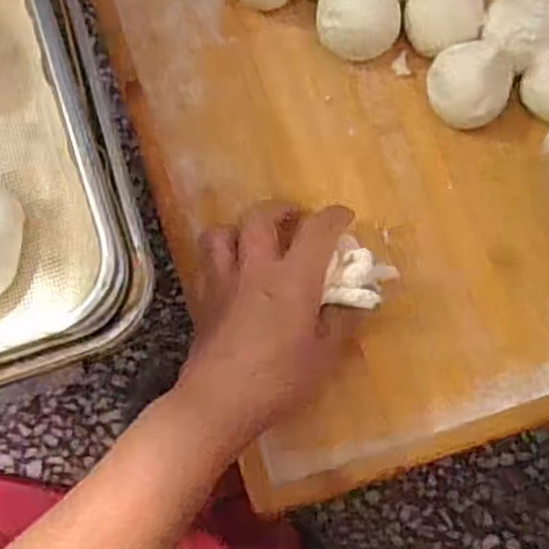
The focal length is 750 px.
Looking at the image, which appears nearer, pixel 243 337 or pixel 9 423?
pixel 243 337

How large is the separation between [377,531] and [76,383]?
0.300 meters

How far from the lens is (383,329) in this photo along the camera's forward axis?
446 mm

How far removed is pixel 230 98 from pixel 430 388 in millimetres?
224

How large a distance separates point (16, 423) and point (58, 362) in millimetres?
353

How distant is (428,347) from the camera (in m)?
0.446

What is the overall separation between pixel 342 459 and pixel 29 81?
267 mm

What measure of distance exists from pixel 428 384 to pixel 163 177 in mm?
205

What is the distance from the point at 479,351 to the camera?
0.444 metres

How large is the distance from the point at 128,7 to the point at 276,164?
5.92 inches

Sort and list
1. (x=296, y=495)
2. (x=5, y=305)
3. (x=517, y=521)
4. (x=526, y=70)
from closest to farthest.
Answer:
(x=5, y=305)
(x=296, y=495)
(x=526, y=70)
(x=517, y=521)

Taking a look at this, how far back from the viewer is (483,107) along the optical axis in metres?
0.460

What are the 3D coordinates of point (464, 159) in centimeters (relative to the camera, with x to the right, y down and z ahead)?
(11.9, -7.2, 47.0)

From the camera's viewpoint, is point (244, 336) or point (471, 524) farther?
point (471, 524)

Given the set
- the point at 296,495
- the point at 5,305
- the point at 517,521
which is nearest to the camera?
the point at 5,305

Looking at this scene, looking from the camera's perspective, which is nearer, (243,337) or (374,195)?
(243,337)

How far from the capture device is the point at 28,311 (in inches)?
14.33

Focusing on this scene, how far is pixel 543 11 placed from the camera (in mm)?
456

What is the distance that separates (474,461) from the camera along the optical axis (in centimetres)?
65.3

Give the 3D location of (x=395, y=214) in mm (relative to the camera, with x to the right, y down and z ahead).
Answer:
(75, -37, 467)

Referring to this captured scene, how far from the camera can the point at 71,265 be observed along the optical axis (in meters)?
0.379

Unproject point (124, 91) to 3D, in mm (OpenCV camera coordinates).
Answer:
(-96, -118, 486)

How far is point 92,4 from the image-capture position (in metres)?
0.503
